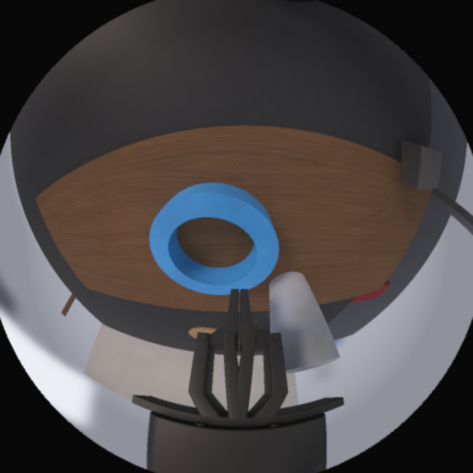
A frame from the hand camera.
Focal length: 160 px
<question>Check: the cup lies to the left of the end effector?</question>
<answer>Nope.</answer>
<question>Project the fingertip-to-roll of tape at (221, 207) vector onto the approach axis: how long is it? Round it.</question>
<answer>About 1 inch.</answer>
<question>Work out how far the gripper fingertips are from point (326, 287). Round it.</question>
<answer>About 6 inches.</answer>
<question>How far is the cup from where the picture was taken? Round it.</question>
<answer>About 4 inches.</answer>
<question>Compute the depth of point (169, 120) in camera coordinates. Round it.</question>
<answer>About 3 inches.</answer>
